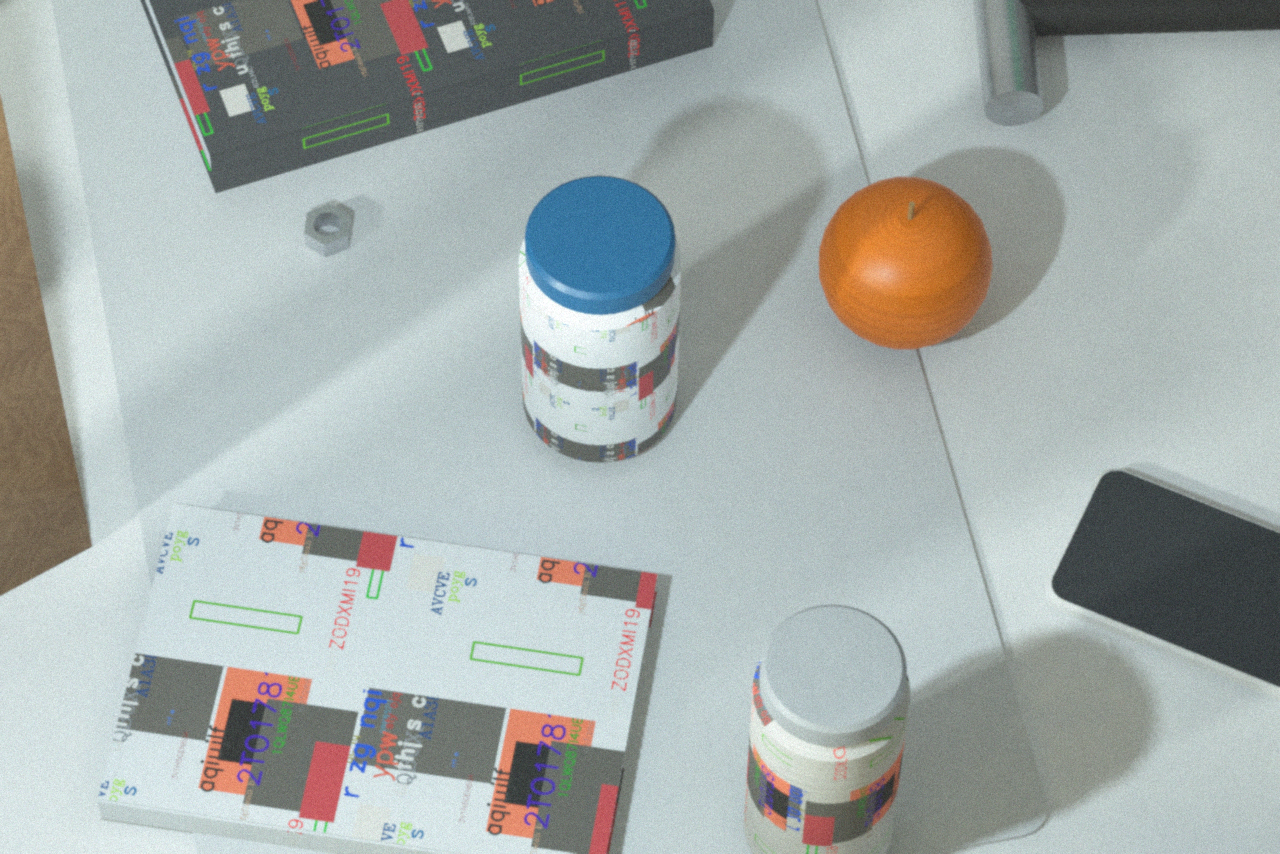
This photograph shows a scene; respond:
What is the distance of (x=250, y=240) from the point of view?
72.80 inches

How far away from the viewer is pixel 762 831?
166.0 centimetres

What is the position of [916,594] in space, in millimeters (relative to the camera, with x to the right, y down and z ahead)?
(116, 70, 1758)

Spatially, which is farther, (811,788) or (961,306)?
(961,306)

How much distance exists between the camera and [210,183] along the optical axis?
186.5 centimetres

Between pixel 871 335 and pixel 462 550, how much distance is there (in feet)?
0.654

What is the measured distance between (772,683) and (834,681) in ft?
0.077

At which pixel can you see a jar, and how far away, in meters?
(826,735), 1.571 meters

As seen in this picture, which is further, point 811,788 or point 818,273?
point 818,273

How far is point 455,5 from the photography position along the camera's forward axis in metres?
1.884

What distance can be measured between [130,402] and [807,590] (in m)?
0.303

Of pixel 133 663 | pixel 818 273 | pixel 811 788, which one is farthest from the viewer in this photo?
pixel 818 273

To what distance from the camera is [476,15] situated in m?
1.881

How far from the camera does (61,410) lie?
1.676 metres

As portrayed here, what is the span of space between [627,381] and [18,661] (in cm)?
27.8

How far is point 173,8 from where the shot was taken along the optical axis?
1.881m

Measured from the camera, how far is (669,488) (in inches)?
70.24

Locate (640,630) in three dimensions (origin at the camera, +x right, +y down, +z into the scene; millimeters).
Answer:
(0, 84, 1729)
